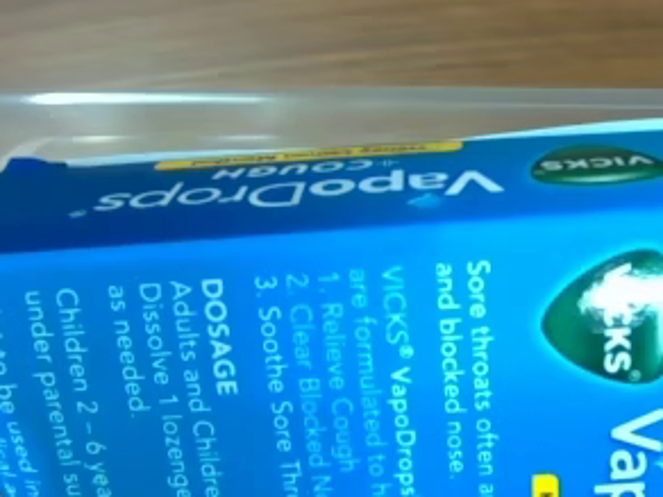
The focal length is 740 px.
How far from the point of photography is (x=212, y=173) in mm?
68

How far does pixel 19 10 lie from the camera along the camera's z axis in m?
0.390

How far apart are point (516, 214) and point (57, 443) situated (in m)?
0.042

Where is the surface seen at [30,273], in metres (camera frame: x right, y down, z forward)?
(-0.022, 0.002, 0.059)

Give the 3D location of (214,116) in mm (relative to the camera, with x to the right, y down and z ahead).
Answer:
(-51, -59, 343)

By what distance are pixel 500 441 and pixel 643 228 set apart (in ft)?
0.068

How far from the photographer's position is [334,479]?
6.2 centimetres

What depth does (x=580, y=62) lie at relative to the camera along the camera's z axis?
29.0 centimetres

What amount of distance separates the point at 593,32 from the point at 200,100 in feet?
0.573

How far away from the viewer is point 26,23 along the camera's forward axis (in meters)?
0.387

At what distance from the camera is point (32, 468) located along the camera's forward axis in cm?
6.6

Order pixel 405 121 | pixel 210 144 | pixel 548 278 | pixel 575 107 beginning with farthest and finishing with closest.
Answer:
pixel 210 144 > pixel 405 121 > pixel 575 107 > pixel 548 278

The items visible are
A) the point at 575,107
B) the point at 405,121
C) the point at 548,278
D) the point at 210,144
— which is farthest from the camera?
the point at 210,144

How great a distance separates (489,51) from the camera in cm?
30.4

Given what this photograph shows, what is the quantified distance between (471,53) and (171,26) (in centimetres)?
14.3

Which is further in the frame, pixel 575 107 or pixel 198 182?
pixel 575 107

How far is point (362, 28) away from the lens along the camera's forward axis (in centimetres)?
32.6

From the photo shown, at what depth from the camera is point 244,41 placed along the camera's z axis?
0.344 meters

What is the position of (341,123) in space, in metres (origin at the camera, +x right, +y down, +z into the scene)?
(0.006, -0.053, 0.321)

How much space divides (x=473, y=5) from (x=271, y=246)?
28.2 centimetres

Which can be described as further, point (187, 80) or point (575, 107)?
point (187, 80)

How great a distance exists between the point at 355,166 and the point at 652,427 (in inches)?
1.33

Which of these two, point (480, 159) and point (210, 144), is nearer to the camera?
point (480, 159)
